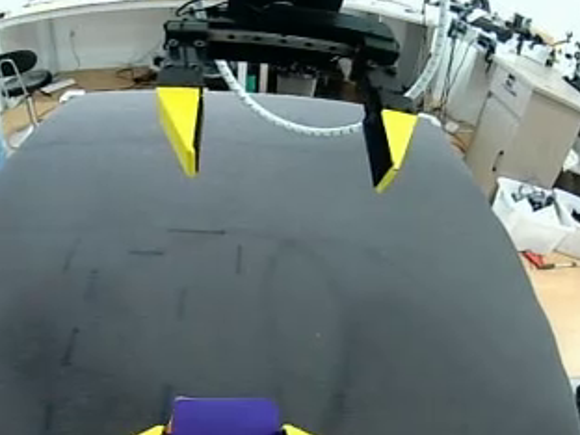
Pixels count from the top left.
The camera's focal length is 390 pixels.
The 3D distance between point x=250, y=380 and point x=47, y=21 comes to 3527 mm.
Comparing how far point x=250, y=380 and point x=361, y=227 are from the camera, the farther is point x=361, y=227.
A straight line from point x=372, y=153 to point x=106, y=58 would be 3372 mm long.
Looking through the camera, point x=65, y=352 is about 257 mm away.
Going straight from point x=86, y=134 to point x=65, y=352 covers 371 mm.
Between point x=106, y=58 and point x=86, y=134, the nearer to the camera turns out to be point x=86, y=134.
Measured from the camera, point x=372, y=153 is 197 mm away.
The distance between the lens and point x=47, y=21 is 2562 mm.
